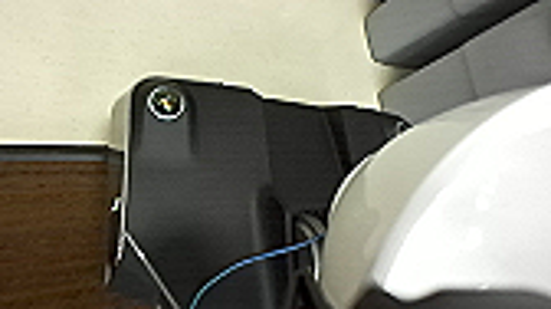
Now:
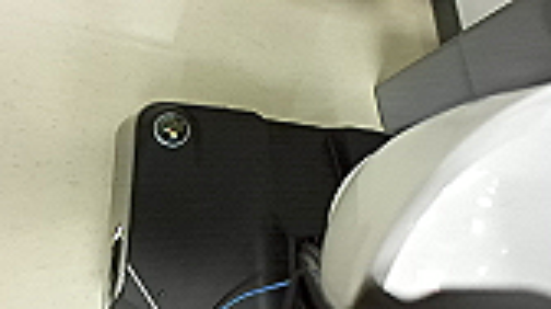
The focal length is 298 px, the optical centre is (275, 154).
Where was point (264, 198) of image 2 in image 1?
[260, 172]
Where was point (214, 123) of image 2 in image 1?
[210, 97]
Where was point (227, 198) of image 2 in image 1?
[224, 172]
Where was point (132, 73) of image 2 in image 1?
[126, 51]
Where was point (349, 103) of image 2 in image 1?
[346, 85]
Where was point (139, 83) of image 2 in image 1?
[133, 62]
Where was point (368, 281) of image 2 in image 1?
on the gripper
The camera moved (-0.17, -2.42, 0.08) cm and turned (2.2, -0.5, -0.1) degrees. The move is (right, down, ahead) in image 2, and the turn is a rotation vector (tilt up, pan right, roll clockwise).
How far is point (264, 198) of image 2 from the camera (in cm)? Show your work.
In image 1: (260, 172)
Lens distortion: small
With the camera's turn undone = (260, 172) rotated by (-2.2, 0.5, 0.1) degrees = (263, 183)
Shift in y = 183 - 198 = -15 px
Pixels from centre = 183 - 154 = 29 px
Depth = (focal length · move down - pixels from centre · move ahead) / shift = (298 · (-2.42) - 29 · 0.08) / (-15) = (-721.16 - 2.32) / (-15) = -723.48 / (-15) = 48.2 cm
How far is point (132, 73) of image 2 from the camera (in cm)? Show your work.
In image 1: (126, 51)
Lens distortion: small
With the camera's turn undone = (126, 51) rotated by (-2.2, 0.5, 0.1) degrees = (131, 64)
Shift in y = 64 - 73 = -9 px, too small to triangulate
Estimated depth ≈ 74.7 cm
